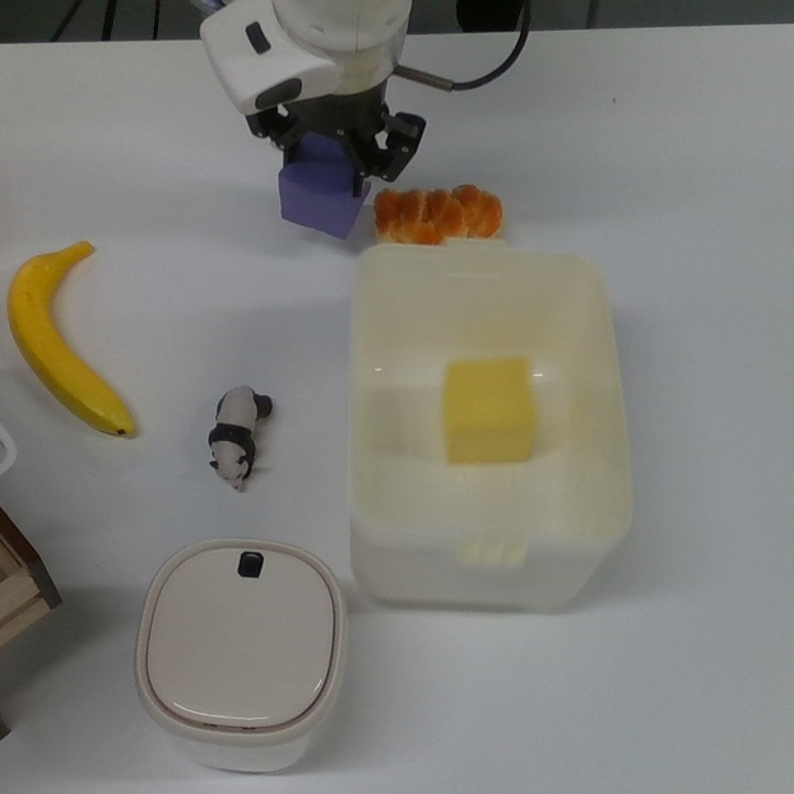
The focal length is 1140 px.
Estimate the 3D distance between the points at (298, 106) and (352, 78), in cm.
6.8
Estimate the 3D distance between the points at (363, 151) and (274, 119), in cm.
7.7
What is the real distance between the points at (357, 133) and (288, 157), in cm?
8.5
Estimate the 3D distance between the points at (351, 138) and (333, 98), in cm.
7.5
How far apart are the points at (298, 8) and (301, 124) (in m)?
0.153
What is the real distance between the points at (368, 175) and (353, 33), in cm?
19.9
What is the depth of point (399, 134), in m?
0.830
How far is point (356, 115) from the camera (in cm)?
78.4
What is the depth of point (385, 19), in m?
0.688
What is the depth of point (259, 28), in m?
0.712
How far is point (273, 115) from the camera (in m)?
0.877
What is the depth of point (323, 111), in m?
0.776
